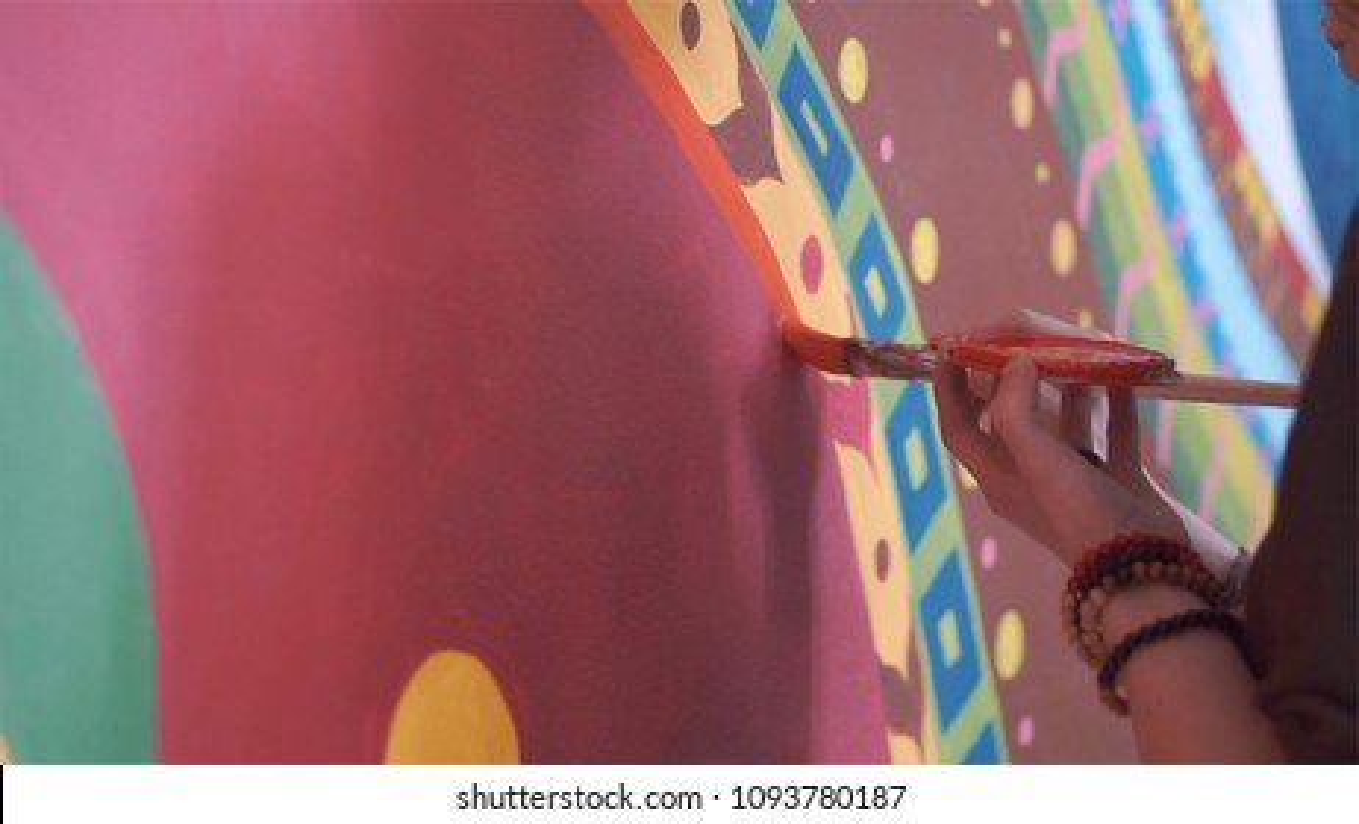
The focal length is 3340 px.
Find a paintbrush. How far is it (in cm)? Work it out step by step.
Location: (925, 369)
Edges: (783, 339), (1295, 398)
Size in the image = √((1295 − 783)² + (398 − 339)²) = 515 px
True size ≈ 26.9 cm
Depth = focal length × true size / size in the image = 3340 × 26.9 / 515 = 174.5 cm
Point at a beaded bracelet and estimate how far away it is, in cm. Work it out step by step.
Location: (1125, 572)
Edges: (1060, 613), (1198, 557)
Size in the image = √((1198 − 1060)² + (613 − 557)²) = 149 px
True size ≈ 6.0 cm
Depth = focal length × true size / size in the image = 3340 × 6.0 / 149 = 134.5 cm
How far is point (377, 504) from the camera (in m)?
1.519
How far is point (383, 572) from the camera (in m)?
1.524
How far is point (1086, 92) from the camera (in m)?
2.175
